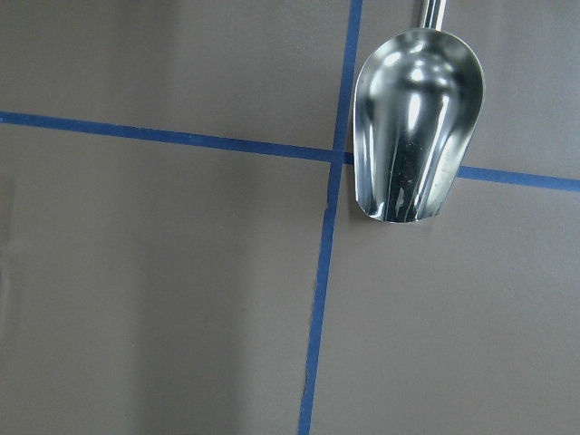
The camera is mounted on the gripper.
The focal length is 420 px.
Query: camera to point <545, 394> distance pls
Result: About 355mm from the camera.
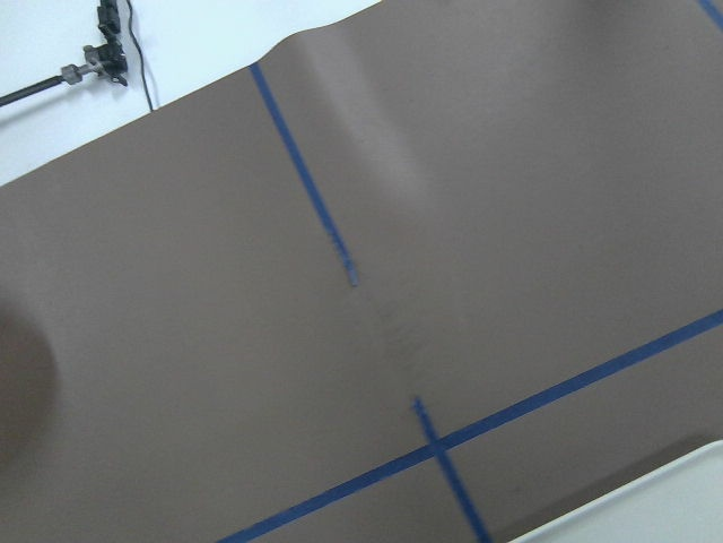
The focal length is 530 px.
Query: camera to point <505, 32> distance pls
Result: About 476mm from the camera.
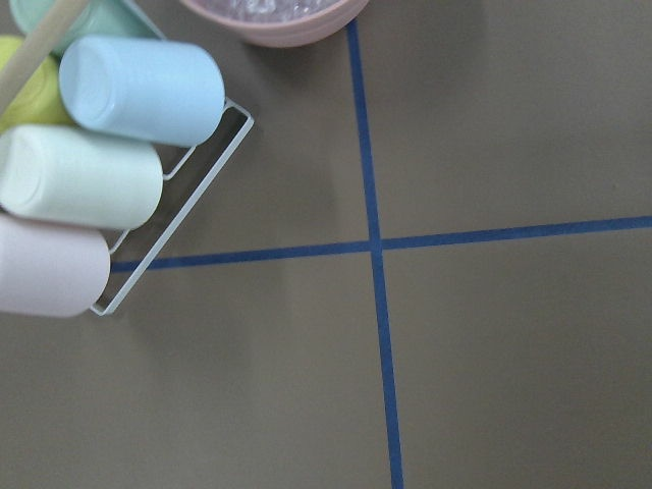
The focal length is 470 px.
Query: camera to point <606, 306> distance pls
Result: About 397mm from the camera.
